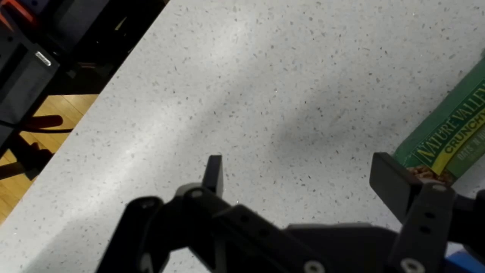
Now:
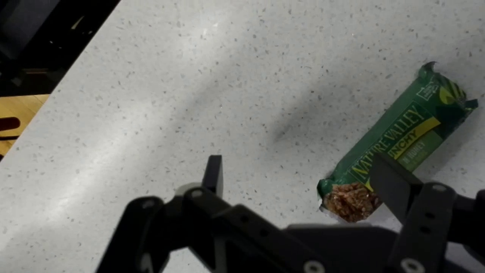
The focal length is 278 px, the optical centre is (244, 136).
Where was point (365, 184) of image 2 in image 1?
[431, 167]
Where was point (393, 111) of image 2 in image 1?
[459, 91]
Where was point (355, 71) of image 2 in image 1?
[417, 52]
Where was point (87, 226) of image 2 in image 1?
hidden
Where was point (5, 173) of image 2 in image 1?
[64, 157]
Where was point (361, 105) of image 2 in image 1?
[422, 87]
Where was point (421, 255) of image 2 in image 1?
on the gripper
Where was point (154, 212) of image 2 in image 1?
on the gripper
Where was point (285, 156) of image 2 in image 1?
[340, 140]
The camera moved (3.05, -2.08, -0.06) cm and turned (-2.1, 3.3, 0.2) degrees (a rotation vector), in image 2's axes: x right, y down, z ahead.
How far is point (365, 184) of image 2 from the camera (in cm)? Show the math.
Same point in image 1: (431, 167)
Lens distortion: small
With the camera's turn undone = (431, 167) rotated by (2.1, -3.3, -0.2) degrees = (408, 155)
Disparity in x = 408 − 365 = 43 px
Pixels from centre = 408 − 244 = 164 px
Depth = (focal length × move right − pixels from centre × move ahead) / disparity = (278 × 3.05 − 164 × (-0.06)) / 43 = (847.9 − (-9.84)) / 43 = 857.74 / 43 = 19.9 cm
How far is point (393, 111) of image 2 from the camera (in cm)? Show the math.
Same point in image 1: (459, 91)
Lens distortion: small
With the camera's turn undone = (459, 91) rotated by (2.1, -3.3, -0.2) degrees = (436, 82)
Disparity in x = 436 − 393 = 43 px
Pixels from centre = 436 − 244 = 192 px
Depth = (focal length × move right − pixels from centre × move ahead) / disparity = (278 × 3.05 − 192 × (-0.06)) / 43 = (847.9 − (-11.52)) / 43 = 859.42 / 43 = 20.0 cm
